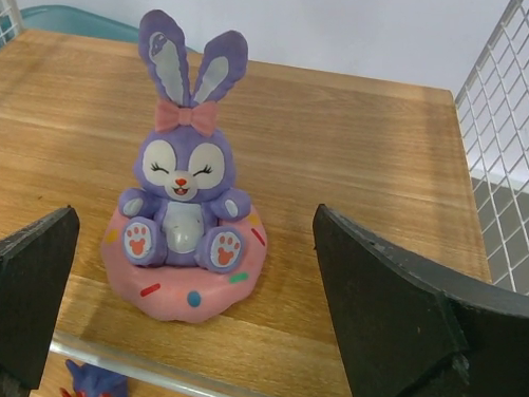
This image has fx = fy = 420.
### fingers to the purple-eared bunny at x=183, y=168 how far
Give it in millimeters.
19 mm

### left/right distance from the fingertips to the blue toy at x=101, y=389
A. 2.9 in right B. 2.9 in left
B. 2.9 in left

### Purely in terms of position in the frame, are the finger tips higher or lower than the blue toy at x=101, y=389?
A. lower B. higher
B. higher

